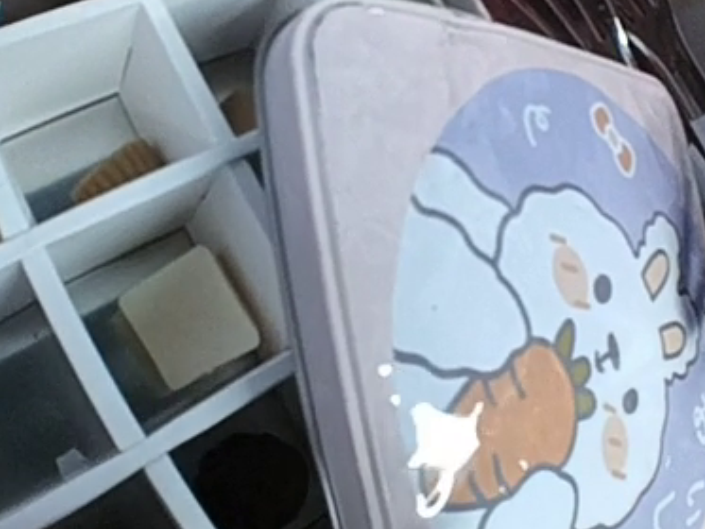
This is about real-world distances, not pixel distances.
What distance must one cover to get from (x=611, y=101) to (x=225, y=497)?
0.521 ft

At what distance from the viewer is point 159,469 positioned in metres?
0.106

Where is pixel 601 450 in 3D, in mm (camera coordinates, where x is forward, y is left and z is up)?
(144, -61, -46)

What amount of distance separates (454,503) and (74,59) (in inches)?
5.24

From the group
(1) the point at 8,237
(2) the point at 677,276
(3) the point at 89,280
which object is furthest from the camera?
(2) the point at 677,276

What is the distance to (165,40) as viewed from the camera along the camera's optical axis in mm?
136

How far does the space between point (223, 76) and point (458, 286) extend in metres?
0.110

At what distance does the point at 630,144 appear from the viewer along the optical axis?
7.16 inches

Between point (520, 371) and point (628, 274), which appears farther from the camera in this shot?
point (628, 274)

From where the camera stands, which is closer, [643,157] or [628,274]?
[628,274]

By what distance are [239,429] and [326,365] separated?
2.31 inches

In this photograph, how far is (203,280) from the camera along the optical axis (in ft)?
0.487

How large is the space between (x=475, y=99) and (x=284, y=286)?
6.2 centimetres

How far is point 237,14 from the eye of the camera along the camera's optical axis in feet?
0.538

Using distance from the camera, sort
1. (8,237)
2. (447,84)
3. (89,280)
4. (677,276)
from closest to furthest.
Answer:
(8,237)
(447,84)
(89,280)
(677,276)

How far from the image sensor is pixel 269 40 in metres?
0.117

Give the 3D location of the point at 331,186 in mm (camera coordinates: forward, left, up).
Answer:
(111, 4, 14)

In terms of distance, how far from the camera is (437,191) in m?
0.126

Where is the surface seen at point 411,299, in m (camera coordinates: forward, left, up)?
(0.118, -0.011, -0.007)

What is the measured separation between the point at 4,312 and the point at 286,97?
9.1cm

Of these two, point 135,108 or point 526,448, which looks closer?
point 526,448

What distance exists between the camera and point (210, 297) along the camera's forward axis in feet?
0.486

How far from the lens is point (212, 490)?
148mm
